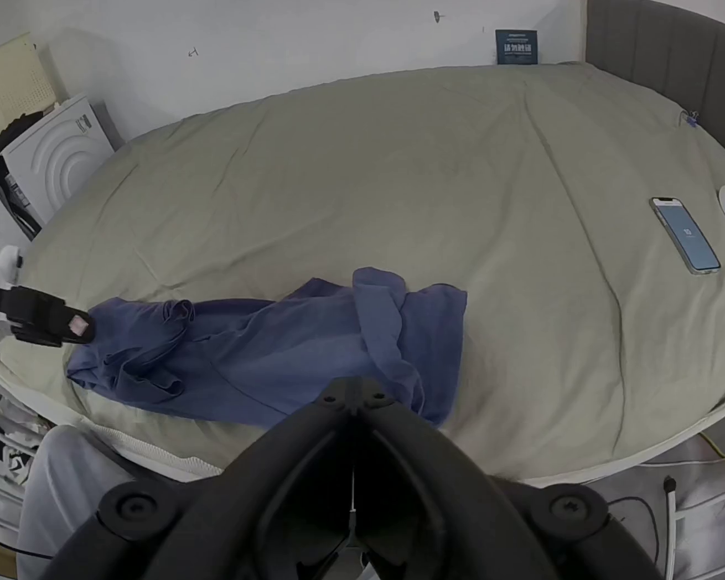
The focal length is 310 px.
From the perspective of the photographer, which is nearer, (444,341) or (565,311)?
(444,341)

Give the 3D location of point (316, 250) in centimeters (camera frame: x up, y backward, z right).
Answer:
(4.8, -38.6, -5.7)

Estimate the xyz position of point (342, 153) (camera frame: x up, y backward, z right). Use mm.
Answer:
(249, -536, -37)

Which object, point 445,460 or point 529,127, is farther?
point 529,127

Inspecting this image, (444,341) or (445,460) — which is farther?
(444,341)

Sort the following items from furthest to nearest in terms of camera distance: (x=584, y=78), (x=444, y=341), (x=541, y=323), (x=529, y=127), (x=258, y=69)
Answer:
(x=258, y=69) > (x=584, y=78) > (x=529, y=127) > (x=541, y=323) > (x=444, y=341)

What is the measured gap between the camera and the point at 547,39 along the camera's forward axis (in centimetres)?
79.7

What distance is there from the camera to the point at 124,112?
1.083 m

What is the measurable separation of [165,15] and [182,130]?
22.10 inches

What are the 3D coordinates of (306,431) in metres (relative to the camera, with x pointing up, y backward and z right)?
(-0.038, -0.078, -0.015)

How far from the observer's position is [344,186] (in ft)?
1.518

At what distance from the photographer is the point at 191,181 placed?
1.940ft

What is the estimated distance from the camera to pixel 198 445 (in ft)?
0.881

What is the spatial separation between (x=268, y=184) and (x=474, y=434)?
48.7 centimetres

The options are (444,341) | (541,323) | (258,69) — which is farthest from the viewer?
(258,69)

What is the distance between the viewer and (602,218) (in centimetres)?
33.1

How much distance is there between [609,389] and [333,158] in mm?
529

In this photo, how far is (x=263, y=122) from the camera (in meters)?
0.741

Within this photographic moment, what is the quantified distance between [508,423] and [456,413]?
0.045 meters

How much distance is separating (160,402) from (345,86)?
0.964m

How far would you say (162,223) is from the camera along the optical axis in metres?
0.503

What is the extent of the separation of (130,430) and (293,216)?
0.366 metres

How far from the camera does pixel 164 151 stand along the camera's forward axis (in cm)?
78.9
